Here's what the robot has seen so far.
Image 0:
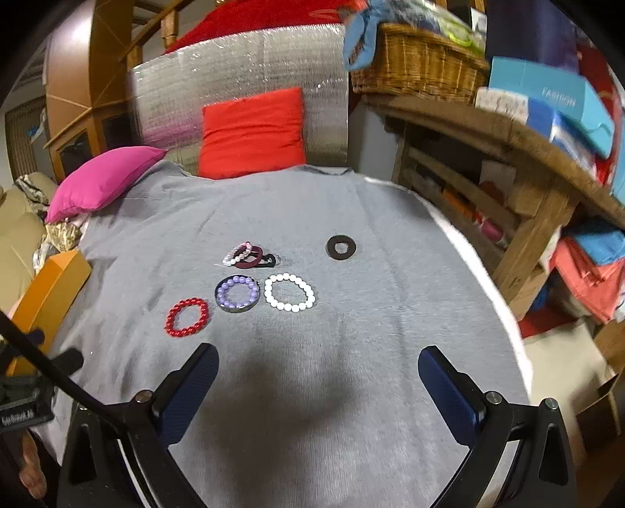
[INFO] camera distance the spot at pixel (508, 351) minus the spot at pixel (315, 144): -680 mm
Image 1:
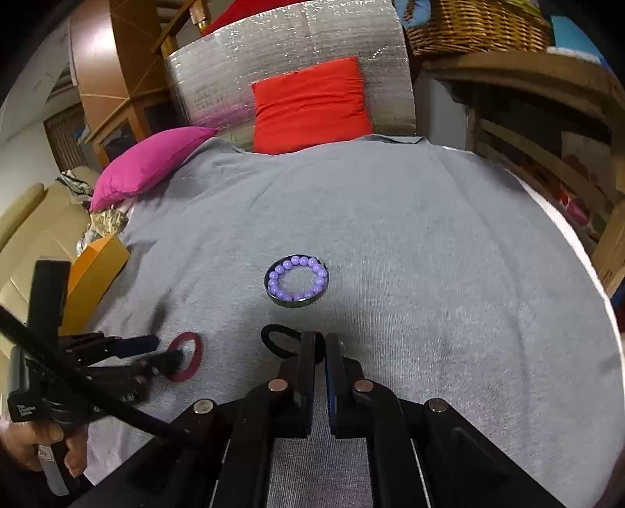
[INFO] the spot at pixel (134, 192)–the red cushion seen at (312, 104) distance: 603 mm
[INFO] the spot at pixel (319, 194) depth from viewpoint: 350 mm
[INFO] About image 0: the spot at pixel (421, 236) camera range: 406 mm
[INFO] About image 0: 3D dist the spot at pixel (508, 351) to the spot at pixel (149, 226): 741 mm
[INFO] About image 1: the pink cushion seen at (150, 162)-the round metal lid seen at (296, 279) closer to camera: the round metal lid
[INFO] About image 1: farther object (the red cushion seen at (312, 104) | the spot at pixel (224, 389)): the red cushion seen at (312, 104)
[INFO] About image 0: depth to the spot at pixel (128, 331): 254 mm
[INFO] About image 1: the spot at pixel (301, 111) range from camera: 658 mm
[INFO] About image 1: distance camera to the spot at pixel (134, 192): 450 mm
